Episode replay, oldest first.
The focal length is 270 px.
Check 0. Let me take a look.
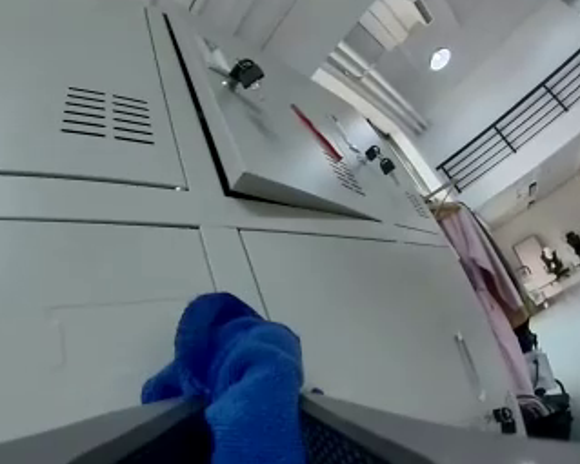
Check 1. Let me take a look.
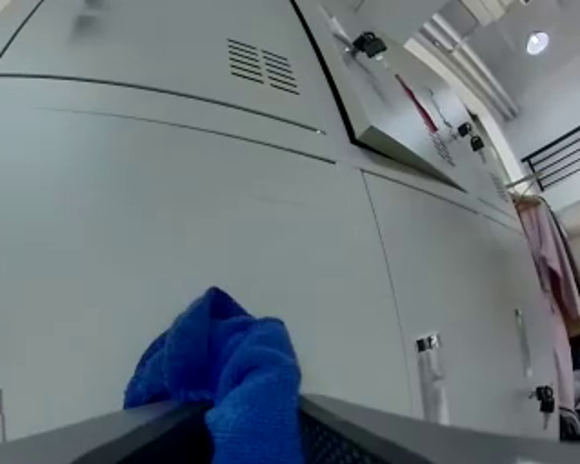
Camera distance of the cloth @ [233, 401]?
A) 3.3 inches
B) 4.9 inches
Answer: A
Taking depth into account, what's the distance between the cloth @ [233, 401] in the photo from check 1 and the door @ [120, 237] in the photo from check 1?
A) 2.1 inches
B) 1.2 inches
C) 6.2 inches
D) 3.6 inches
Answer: D
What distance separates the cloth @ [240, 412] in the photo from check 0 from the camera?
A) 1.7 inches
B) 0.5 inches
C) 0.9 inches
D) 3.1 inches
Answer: D
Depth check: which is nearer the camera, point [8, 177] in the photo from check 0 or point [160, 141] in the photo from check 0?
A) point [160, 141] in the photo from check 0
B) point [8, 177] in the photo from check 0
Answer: B
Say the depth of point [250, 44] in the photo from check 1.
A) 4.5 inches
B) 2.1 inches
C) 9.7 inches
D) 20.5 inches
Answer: C
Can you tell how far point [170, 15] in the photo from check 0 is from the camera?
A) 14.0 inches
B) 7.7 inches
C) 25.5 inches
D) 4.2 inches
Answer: A
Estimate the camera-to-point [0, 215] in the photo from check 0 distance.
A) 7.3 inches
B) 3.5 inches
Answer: B
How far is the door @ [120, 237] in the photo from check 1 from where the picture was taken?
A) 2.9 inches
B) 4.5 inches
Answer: B
